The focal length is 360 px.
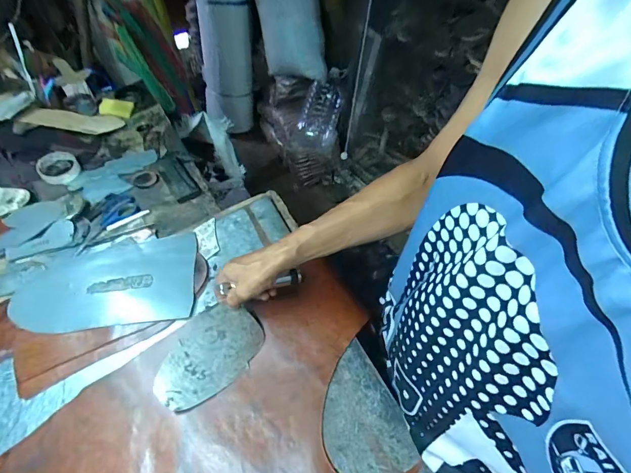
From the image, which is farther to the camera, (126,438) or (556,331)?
(126,438)

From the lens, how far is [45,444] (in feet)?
1.588

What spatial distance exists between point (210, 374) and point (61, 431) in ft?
0.701

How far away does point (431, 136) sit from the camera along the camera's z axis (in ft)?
5.839

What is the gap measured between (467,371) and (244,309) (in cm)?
32.9

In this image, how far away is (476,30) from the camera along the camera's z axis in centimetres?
141.0

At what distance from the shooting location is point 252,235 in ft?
2.159

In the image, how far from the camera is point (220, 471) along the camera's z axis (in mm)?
449

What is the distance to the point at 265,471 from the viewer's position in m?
0.445

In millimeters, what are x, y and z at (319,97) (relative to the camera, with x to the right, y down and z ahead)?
(22, -699, 1799)

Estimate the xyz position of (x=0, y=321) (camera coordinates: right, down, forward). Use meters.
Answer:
(-0.520, 0.140, 0.591)

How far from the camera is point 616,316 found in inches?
7.44

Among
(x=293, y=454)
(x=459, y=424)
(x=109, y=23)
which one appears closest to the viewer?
(x=459, y=424)

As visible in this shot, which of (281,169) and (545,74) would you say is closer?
(545,74)

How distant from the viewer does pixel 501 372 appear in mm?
279

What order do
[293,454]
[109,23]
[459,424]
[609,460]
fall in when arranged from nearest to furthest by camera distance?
[609,460] → [459,424] → [293,454] → [109,23]

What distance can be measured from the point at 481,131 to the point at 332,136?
167.2cm

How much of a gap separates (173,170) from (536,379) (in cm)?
79.1

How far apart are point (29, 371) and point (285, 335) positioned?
0.391 meters

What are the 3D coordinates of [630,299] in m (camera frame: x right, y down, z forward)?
(0.159, 0.032, 0.181)

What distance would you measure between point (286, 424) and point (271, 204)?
38.1 centimetres

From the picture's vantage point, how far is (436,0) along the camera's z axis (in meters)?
1.383

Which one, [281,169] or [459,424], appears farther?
[281,169]
